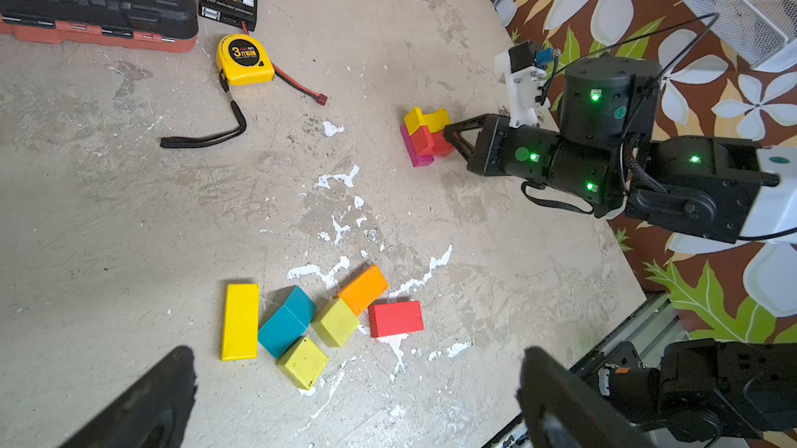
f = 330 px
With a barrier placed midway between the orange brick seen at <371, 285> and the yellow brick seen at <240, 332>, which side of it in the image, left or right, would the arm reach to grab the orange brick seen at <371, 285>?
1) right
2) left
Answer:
1
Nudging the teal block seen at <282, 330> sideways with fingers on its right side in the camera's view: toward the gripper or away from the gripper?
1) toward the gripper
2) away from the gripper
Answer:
2
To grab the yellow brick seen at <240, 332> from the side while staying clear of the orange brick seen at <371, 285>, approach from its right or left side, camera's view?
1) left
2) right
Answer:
1
